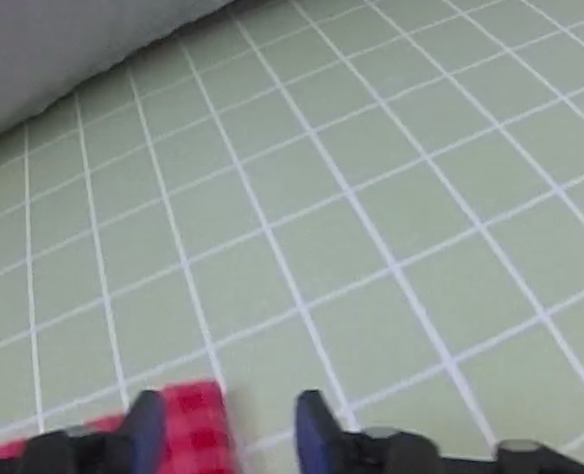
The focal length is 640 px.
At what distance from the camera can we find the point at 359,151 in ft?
0.965

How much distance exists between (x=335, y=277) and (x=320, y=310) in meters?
0.016

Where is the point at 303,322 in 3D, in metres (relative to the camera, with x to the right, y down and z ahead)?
(0.005, 0.032, 0.241)

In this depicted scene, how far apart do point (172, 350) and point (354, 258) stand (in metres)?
0.081

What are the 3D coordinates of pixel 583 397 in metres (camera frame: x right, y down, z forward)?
(0.097, 0.052, 0.192)

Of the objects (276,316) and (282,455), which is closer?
(282,455)

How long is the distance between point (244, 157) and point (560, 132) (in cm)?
15.1

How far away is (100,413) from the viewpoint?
23.6 centimetres

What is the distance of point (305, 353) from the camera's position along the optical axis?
232 mm

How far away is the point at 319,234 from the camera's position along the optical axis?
26.7 centimetres

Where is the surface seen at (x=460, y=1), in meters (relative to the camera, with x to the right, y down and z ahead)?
(0.102, -0.140, 0.356)

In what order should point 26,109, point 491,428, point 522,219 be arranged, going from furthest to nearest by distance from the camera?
1. point 26,109
2. point 522,219
3. point 491,428

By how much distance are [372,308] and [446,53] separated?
6.38 inches

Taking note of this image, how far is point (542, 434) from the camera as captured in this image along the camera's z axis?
188 millimetres

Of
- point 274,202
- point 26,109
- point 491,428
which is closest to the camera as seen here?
point 491,428

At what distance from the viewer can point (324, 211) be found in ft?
0.904

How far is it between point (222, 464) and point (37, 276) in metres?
0.151

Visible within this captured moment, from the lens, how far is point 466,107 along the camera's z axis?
0.296m

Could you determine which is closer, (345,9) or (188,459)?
(188,459)

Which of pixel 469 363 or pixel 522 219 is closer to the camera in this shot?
pixel 469 363

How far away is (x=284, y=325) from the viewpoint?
242 mm

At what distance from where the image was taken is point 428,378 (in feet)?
0.698

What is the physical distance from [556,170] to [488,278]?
0.210 feet
